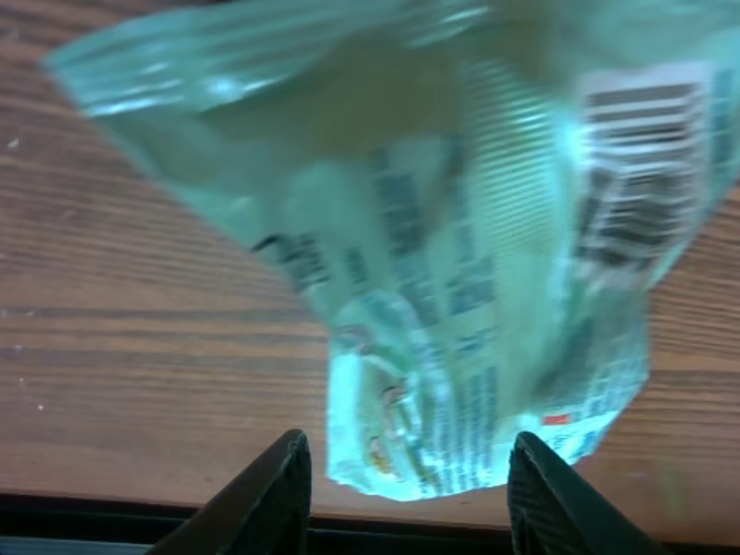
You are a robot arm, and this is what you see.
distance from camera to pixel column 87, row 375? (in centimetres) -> 16.0 centimetres
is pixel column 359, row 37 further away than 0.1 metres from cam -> no
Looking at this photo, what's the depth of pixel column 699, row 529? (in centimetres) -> 27.4 centimetres
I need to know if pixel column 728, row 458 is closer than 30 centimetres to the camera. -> yes
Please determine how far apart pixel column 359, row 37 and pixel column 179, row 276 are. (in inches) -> 2.9 inches
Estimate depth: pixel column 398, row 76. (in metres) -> 0.066 metres
